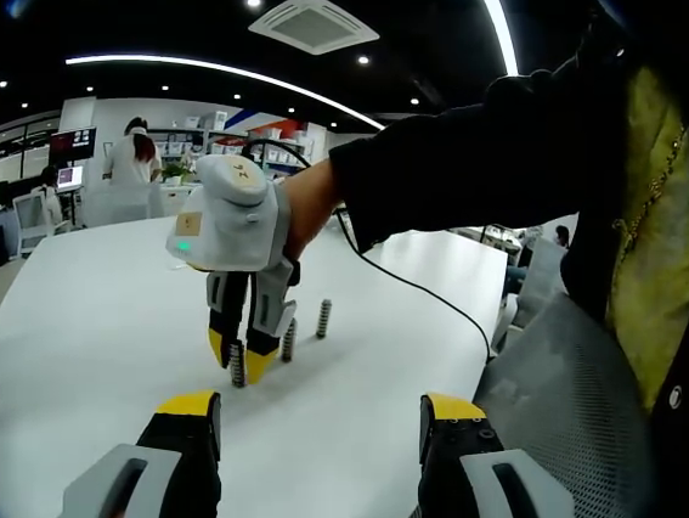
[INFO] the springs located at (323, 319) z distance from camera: 13.6 in
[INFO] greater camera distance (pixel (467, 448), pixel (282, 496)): pixel (282, 496)
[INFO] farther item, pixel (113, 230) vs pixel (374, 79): pixel (374, 79)
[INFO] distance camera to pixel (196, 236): 5.5 in
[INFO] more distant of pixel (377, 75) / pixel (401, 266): pixel (377, 75)
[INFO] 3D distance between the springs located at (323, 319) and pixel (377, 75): 177.9 in
